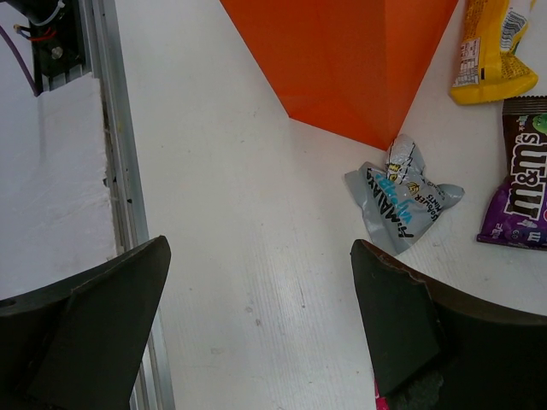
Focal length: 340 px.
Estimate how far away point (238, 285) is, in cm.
33.9
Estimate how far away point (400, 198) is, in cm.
28.6
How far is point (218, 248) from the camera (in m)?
0.353
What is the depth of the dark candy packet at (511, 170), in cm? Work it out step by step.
Physical span ~ 12.5 cm
Opposite edges: (511, 98), (511, 245)
Span in pixels = 245 - 98 = 147 px
Distance from the camera = focal length * physical span / span in pixels = 340 * 12.5 / 147 = 28.9 cm
